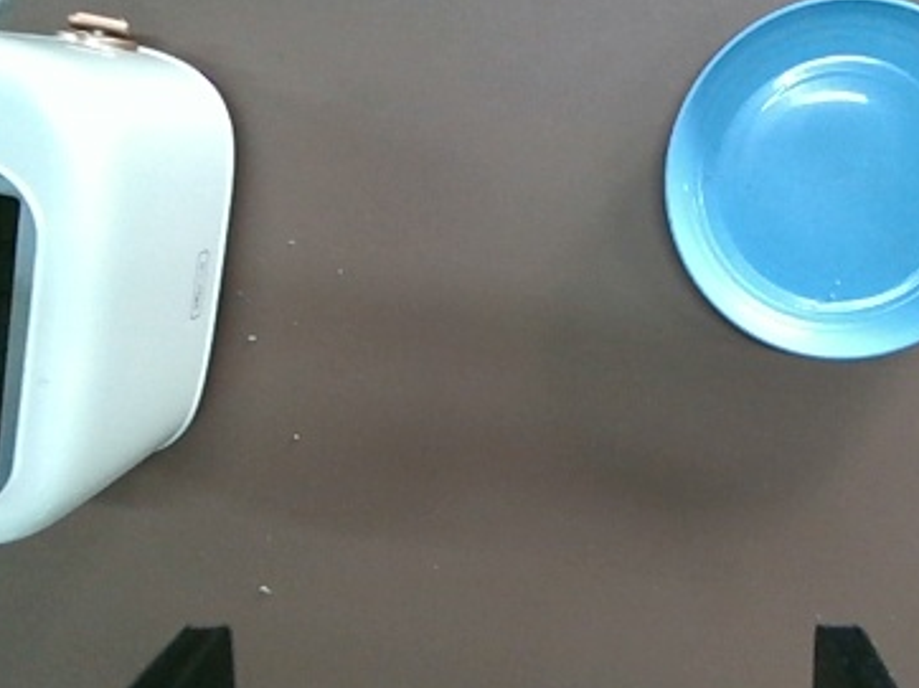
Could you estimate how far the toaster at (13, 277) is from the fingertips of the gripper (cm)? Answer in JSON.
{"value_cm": 33.9}

